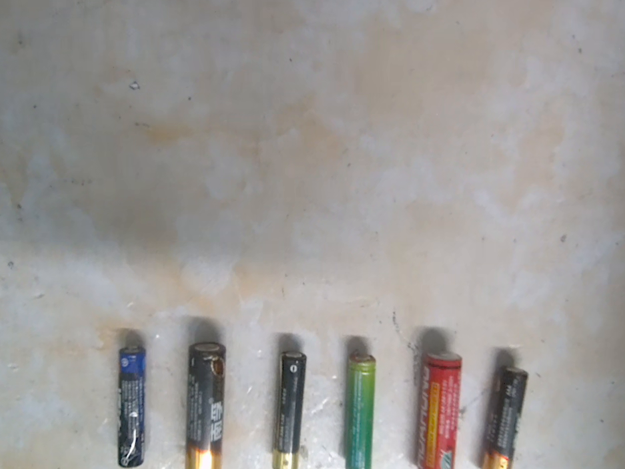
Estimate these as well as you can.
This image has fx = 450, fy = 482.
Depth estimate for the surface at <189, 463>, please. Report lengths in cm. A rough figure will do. ~16cm
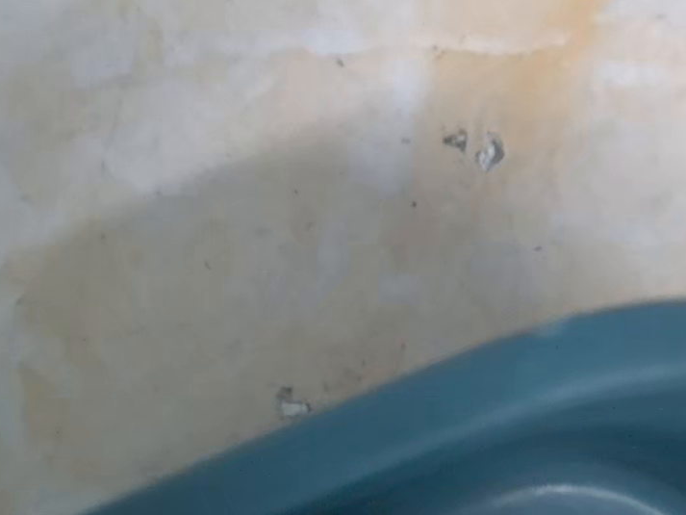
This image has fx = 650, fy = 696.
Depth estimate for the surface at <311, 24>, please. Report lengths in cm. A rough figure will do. ~13cm
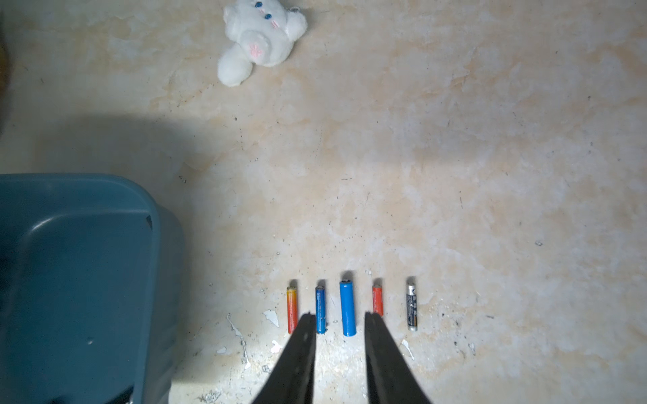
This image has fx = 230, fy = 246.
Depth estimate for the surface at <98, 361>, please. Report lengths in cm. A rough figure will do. ~23cm
